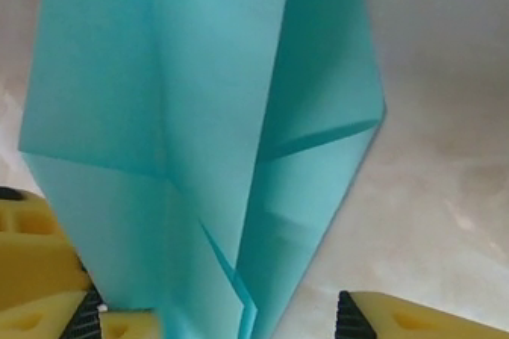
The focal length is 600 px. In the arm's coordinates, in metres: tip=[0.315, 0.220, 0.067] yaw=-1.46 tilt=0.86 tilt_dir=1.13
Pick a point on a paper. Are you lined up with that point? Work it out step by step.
Paper: at (182, 133)
Where the gripper would land if lowered straight down: (393, 245)
Error right in the picture ~ -0.046 m
Error up in the picture ~ 0.024 m
Picture right, in the arm's axes = (cos(yaw), sin(yaw)) = (cos(-1.46), sin(-1.46)) = (0.111, -0.994)
Picture up, in the arm's axes = (-sin(yaw), cos(yaw)) = (0.994, 0.111)
Move = error right * picture right + error up * picture up = -0.046 * (0.111, -0.994) + 0.024 * (0.994, 0.111) = (0.019, 0.048) m
Goal = tip + move = (0.315, 0.220) + (0.019, 0.048) = (0.334, 0.268) m
Length of the move = sqrt(0.019**2 + 0.048**2) = 0.052 m
Lined up (within 0.02 m)? 0.052 >= 0.02, so no
